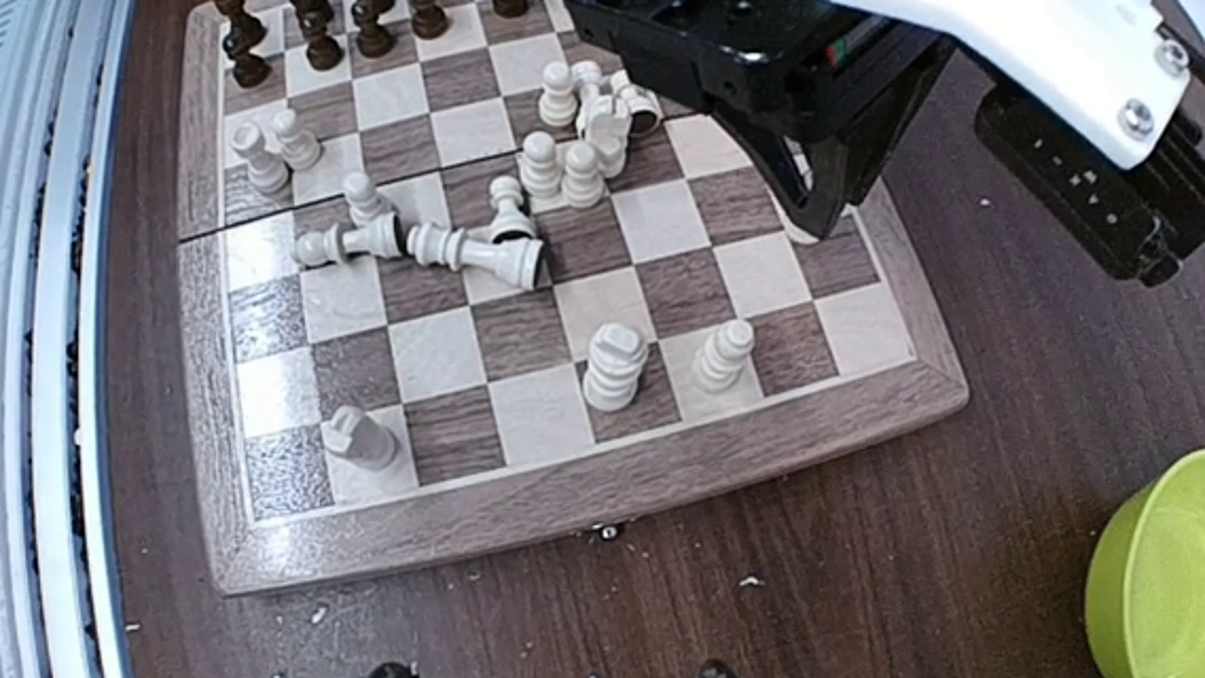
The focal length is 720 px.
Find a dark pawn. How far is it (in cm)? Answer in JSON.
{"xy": [426, 13], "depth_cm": 29.2}
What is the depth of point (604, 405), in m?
0.238
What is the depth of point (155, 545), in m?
0.254
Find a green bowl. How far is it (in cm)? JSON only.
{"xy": [1127, 628], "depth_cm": 17.6}
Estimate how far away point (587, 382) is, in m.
0.235
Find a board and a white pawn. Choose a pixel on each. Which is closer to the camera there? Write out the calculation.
Board: pixel (464, 363), depth ≈ 25.0 cm
White pawn: pixel (619, 352), depth ≈ 19.6 cm
Depths: 19.6 < 25.0
Answer: white pawn
